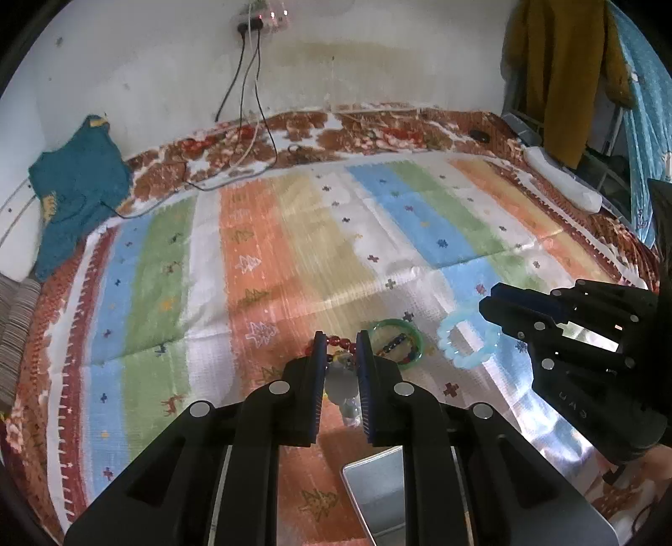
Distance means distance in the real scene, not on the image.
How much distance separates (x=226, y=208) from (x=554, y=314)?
549mm

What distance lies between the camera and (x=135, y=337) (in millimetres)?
286

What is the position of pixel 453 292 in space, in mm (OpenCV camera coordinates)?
(170, 22, 361)

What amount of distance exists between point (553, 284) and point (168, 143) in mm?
1179

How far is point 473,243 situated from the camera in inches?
17.41

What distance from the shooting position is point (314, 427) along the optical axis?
65 millimetres

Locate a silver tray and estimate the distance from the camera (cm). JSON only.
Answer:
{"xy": [374, 492], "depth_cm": 19.0}

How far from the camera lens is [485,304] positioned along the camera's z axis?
0.15 m

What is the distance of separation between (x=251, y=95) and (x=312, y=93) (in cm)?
21.8

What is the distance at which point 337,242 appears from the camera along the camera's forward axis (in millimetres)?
428

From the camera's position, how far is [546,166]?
27.76 inches

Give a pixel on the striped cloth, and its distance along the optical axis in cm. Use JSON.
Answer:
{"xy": [294, 252], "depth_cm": 41.2}

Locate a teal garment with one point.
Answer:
[76,185]

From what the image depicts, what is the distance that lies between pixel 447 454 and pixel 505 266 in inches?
18.03

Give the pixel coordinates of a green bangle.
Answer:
(397,342)

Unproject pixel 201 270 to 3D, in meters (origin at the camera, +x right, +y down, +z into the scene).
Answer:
(-0.227, -0.011, 0.378)

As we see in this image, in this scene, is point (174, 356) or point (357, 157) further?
point (357, 157)

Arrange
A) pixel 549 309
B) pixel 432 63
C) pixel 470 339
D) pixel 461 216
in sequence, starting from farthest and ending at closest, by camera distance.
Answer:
pixel 432 63
pixel 461 216
pixel 470 339
pixel 549 309

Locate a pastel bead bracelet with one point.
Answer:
[342, 384]

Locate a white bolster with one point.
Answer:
(563,177)

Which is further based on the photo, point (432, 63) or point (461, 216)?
point (432, 63)

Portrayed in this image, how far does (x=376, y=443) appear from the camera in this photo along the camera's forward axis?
0.07 m

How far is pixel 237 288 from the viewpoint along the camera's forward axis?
35.9cm
